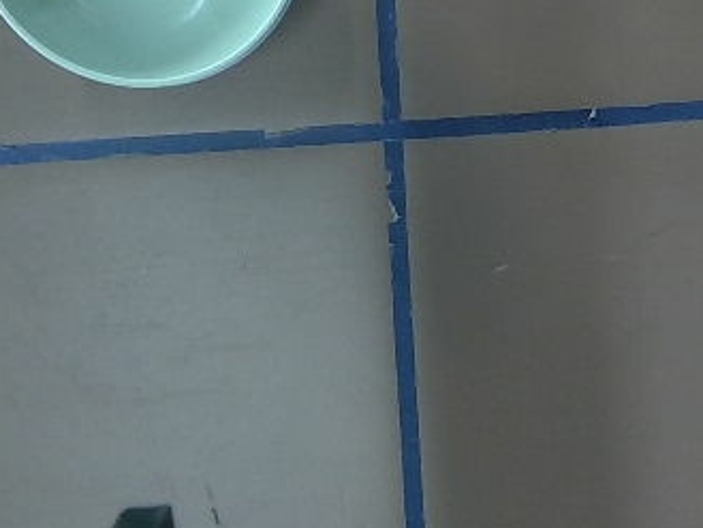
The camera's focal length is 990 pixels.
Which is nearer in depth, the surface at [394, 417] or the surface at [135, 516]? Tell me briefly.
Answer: The surface at [135, 516] is closer to the camera.
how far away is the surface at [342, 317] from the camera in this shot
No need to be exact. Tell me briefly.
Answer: Around 0.51 m.
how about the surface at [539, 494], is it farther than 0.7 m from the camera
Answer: no
